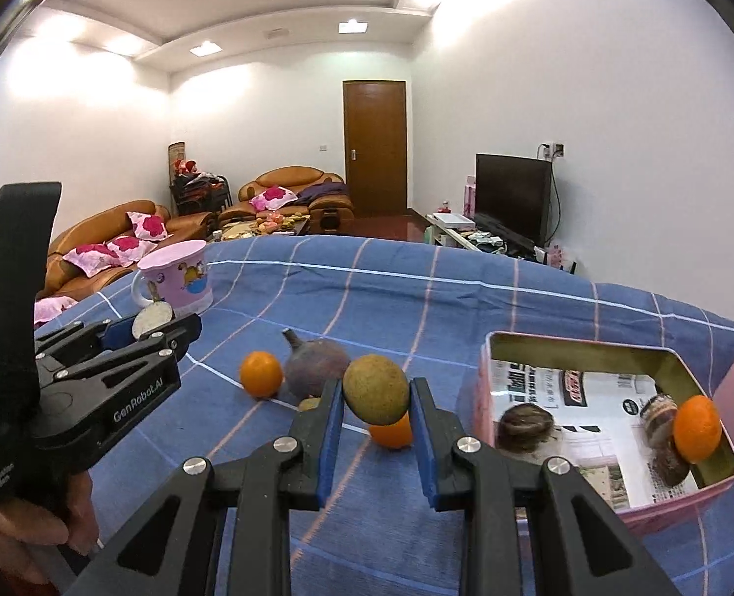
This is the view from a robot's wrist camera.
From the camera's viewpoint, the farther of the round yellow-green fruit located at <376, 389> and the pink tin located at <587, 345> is the pink tin.
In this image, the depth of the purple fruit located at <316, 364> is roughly 20 cm.
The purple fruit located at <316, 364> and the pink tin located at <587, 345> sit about 22 cm from each other.
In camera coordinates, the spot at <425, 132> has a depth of 339 cm.
